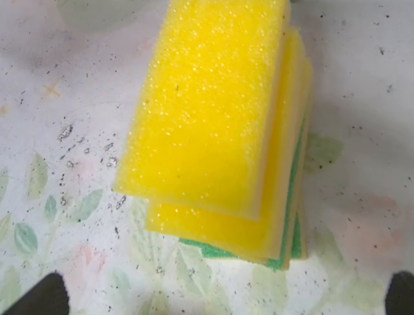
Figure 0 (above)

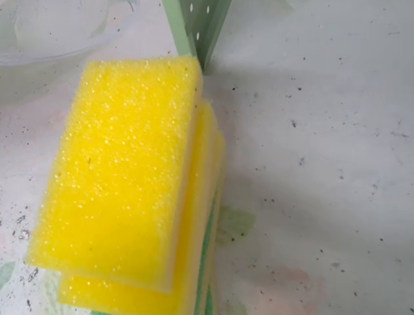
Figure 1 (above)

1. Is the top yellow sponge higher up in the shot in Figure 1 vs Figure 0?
No.
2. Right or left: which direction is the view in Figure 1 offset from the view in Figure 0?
Right.
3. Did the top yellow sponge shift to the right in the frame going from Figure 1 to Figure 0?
Yes.
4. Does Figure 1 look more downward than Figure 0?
No.
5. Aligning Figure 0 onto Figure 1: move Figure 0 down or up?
Down.
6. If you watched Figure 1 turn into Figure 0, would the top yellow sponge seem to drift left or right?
Right.
